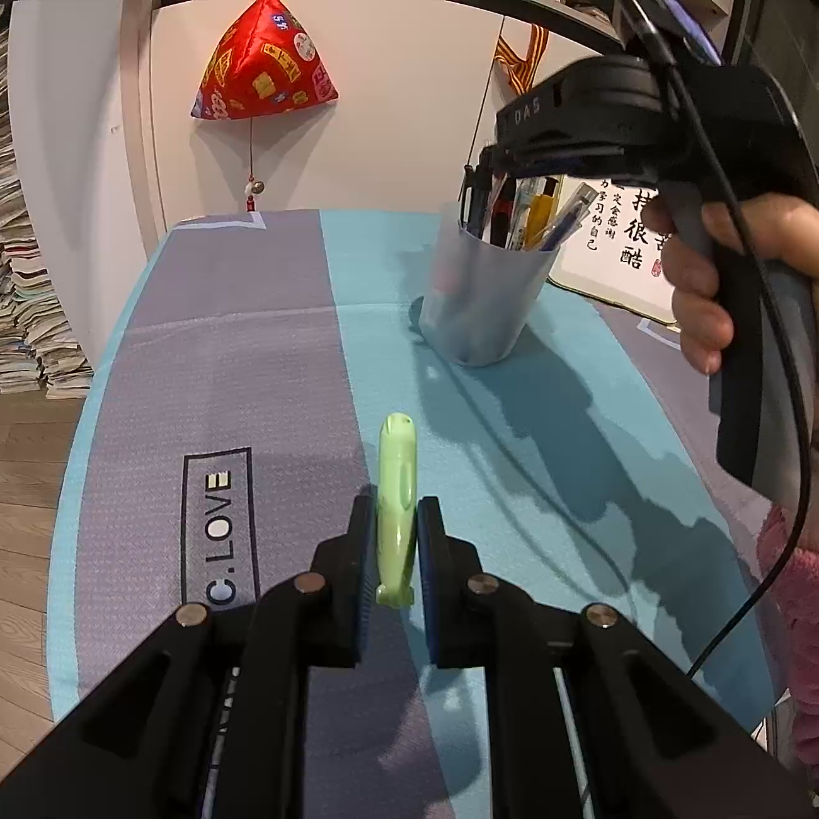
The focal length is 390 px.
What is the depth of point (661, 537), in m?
0.20
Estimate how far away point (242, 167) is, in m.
0.49
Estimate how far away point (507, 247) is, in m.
0.23
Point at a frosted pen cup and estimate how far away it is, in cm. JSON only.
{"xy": [484, 288], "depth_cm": 21.2}
